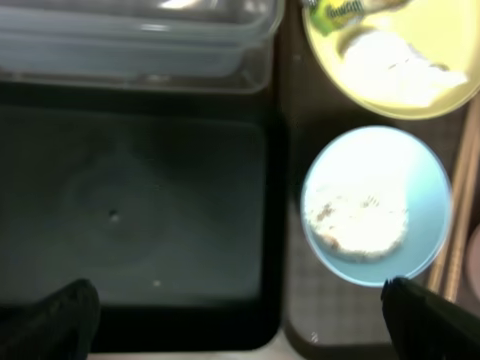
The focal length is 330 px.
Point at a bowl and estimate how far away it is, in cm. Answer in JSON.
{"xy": [374, 155], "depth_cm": 27.4}
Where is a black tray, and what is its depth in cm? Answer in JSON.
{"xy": [110, 186], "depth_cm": 26.5}
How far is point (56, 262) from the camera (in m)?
0.258
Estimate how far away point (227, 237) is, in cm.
27.6
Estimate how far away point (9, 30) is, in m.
0.193
